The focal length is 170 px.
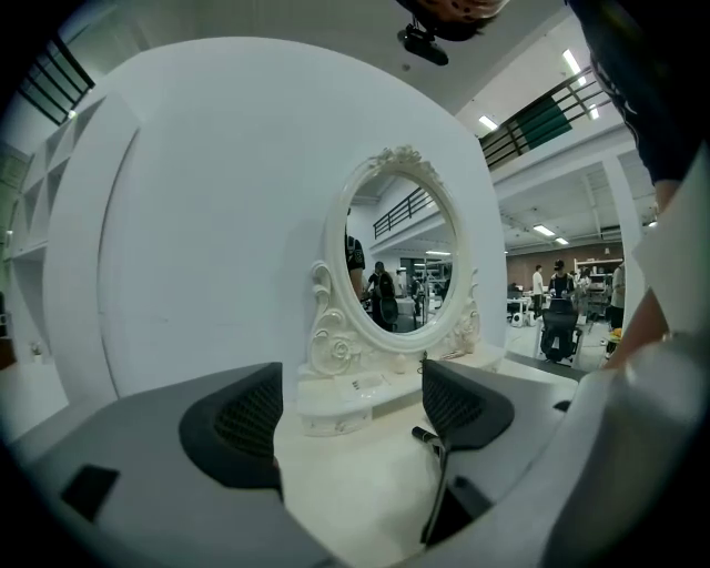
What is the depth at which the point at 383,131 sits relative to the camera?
55.6cm

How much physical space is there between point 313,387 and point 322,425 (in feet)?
0.34

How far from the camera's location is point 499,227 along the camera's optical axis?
0.76 m

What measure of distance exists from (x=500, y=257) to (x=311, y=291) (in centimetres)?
97.8

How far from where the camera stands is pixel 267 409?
0.204 feet

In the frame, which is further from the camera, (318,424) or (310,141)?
(310,141)

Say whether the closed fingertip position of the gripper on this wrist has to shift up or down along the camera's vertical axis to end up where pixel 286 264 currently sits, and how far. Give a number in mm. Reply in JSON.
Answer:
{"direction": "up", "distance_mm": 99}

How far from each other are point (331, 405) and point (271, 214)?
0.54m

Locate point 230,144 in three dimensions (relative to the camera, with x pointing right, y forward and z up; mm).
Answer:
(-435, 410, 480)

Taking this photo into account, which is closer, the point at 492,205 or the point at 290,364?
the point at 290,364

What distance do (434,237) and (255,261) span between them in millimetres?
657

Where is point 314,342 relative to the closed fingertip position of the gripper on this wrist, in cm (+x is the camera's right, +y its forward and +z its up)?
(-11.6, 32.8, -11.7)

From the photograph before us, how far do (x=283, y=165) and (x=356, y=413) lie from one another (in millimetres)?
742

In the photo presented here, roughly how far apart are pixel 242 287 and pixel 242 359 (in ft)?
0.71

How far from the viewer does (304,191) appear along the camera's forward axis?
474 millimetres

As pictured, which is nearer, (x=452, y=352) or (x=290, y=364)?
(x=290, y=364)

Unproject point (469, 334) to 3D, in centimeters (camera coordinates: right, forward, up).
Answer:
(46.5, 57.4, -21.7)

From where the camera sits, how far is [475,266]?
2.010 ft

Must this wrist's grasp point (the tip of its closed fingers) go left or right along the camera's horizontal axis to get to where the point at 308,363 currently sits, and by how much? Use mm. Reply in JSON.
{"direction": "left", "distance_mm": 135}

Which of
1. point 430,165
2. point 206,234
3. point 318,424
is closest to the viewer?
point 318,424

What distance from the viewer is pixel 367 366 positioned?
0.48 meters

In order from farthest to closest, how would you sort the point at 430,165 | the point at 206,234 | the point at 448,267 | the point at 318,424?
the point at 448,267, the point at 430,165, the point at 206,234, the point at 318,424

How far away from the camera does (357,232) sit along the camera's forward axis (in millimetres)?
543

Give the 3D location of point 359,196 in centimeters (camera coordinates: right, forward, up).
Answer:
(2.1, 51.5, 27.5)

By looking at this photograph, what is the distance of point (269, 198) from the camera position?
44.9 centimetres

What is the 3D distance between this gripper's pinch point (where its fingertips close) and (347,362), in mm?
400

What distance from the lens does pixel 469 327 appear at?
1.881 feet
